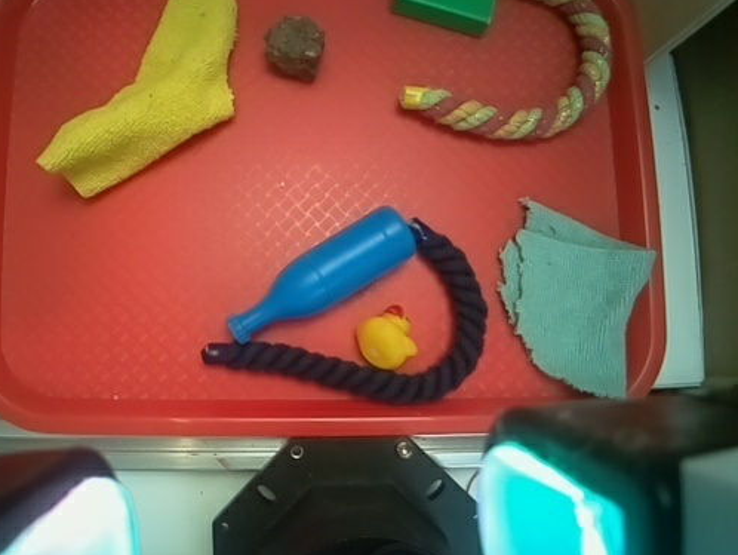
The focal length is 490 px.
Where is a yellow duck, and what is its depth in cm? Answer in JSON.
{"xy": [384, 342], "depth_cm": 26.8}
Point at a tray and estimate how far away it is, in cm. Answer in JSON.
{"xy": [156, 272], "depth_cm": 28.9}
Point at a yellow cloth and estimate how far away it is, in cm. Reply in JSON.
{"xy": [156, 85], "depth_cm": 26.7}
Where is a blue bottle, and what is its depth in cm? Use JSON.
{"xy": [335, 269], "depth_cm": 26.4}
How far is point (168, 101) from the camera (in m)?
0.267
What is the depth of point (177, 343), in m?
0.287
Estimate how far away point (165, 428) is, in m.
0.272
